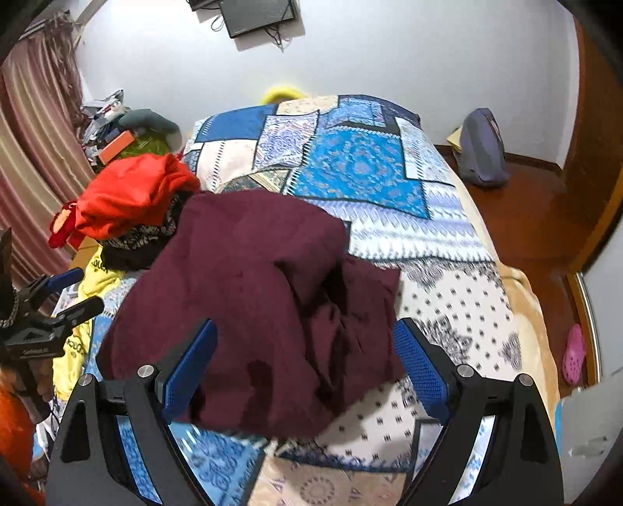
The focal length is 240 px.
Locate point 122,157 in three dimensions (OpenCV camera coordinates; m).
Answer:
(-1.191, -0.658, 1.137)

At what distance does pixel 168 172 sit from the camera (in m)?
0.415

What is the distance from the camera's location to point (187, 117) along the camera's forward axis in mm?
1348

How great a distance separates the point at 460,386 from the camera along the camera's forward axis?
60 millimetres

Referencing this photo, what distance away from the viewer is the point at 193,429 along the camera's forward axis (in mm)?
156

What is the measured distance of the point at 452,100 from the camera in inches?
37.96

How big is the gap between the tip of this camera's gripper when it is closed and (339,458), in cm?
14.0

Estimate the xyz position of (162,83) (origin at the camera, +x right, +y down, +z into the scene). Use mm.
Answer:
(-972, -1202, 1110)

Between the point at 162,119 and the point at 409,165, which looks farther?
the point at 162,119

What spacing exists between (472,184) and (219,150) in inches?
48.55

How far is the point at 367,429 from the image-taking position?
17.3 centimetres

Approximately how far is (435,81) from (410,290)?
52.61 inches

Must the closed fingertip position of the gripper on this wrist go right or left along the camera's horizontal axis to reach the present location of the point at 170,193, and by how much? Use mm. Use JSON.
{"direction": "left", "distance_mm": 255}

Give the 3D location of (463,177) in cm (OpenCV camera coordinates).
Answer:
(87.3, -44.4, 106.0)

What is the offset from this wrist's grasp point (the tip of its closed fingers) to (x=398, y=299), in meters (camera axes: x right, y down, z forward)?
(0.110, 0.013, 0.137)

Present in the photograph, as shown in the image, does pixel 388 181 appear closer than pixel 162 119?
Yes

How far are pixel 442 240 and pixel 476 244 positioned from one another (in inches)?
2.33

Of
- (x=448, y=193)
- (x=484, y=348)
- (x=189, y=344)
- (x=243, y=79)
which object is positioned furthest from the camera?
(x=243, y=79)

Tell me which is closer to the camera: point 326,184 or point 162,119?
point 326,184

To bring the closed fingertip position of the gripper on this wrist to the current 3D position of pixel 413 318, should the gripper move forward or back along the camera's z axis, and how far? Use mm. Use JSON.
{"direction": "forward", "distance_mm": 116}

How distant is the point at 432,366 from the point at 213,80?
167.0 cm

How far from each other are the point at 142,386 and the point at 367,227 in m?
0.335

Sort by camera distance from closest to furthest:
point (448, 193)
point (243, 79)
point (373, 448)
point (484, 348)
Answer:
point (373, 448), point (484, 348), point (448, 193), point (243, 79)

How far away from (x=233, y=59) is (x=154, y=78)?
2.068 feet

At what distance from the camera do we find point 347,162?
0.467m

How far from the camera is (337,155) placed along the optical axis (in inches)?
18.62

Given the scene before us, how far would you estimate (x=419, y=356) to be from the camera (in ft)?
0.270
